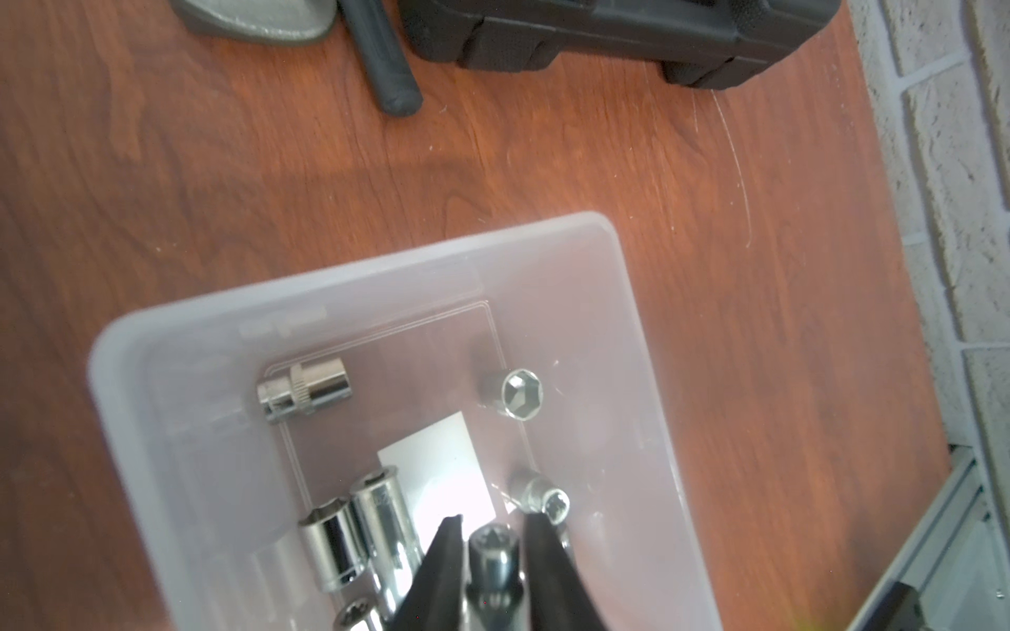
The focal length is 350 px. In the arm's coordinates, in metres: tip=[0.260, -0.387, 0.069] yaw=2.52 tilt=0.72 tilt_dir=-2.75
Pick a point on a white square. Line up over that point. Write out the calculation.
White square: at (437, 464)
Going straight down, the gripper lands at: (443, 472)
Error right in the picture ≈ -0.002 m
Error up in the picture ≈ 0.003 m
Picture right, in the arm's axes = (cos(yaw), sin(yaw)) = (cos(2.52), sin(2.52)) = (-0.813, 0.582)
Picture up, in the arm's axes = (-sin(yaw), cos(yaw)) = (-0.582, -0.813)
Move = error right × picture right + error up × picture up = -0.002 × (-0.813, 0.582) + 0.003 × (-0.582, -0.813) = (0.000, -0.004) m
Goal = tip + move = (0.260, -0.387) + (0.000, -0.004) = (0.260, -0.391) m
Length of the move = √(0.000² + (-0.004)²) = 0.004 m
Already lined up (within 0.02 m)? 0.004 < 0.02, so yes
